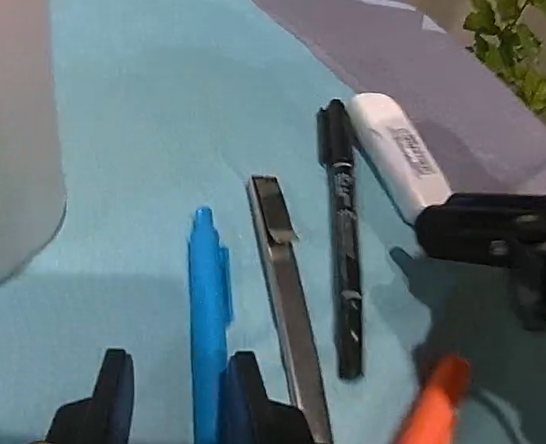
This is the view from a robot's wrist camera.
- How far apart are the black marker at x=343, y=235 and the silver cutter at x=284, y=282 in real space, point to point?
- About 1.3 inches.
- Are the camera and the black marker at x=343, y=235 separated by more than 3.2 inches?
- Yes.
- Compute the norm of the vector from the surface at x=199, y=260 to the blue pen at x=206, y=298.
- About 0.6 inches.
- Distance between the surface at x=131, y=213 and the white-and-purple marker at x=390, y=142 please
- About 4.5 inches.
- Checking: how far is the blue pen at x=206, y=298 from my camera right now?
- About 5.7 inches.
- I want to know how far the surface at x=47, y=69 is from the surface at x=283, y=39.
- About 7.2 inches.
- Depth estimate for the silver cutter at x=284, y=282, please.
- About 6.4 inches.
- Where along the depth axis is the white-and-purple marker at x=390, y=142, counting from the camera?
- About 8.1 inches.
